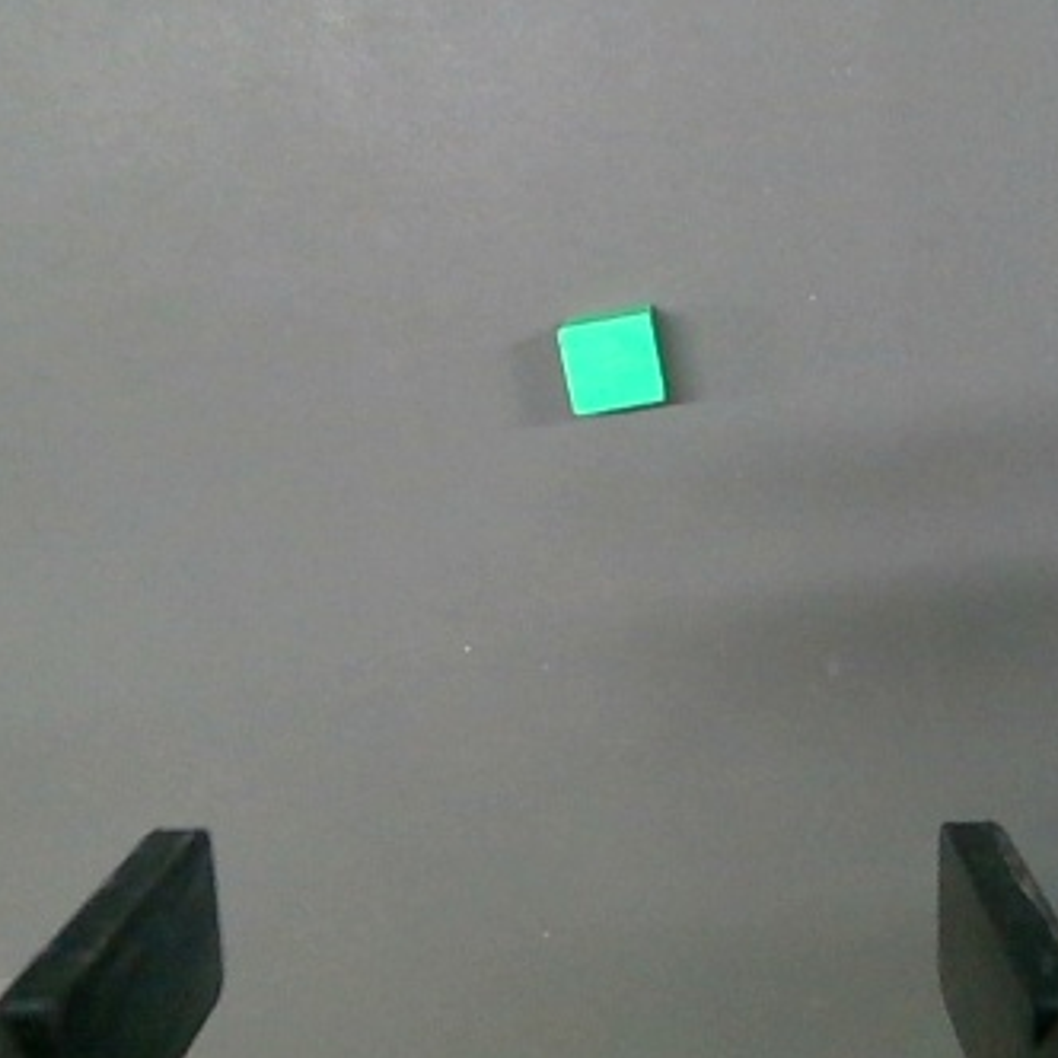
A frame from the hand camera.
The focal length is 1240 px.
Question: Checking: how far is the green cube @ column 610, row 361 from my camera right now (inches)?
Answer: Looks like 19 in.

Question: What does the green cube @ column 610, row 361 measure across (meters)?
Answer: 0.04 m

